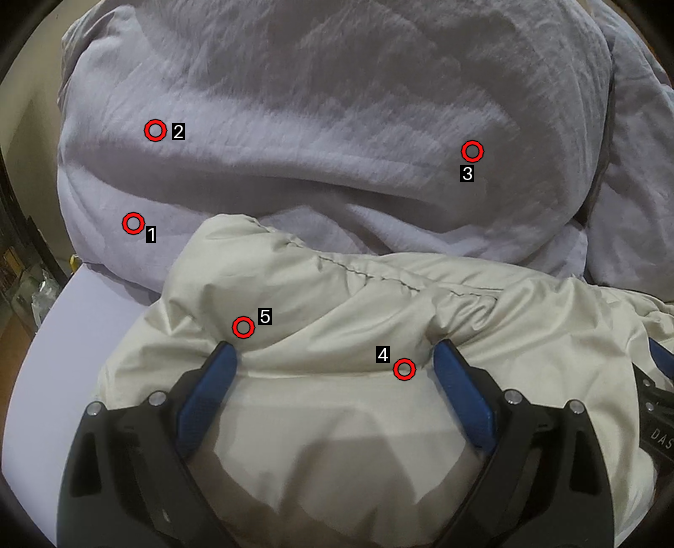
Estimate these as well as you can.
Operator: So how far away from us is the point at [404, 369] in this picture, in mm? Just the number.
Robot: 106
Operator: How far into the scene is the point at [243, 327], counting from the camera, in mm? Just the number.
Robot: 102
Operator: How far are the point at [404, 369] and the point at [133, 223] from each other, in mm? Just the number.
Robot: 204
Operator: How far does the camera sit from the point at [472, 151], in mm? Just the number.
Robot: 111
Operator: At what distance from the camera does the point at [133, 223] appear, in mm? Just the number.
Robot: 148
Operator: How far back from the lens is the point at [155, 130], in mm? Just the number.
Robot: 115
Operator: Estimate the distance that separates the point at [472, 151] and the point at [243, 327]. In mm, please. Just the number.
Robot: 140
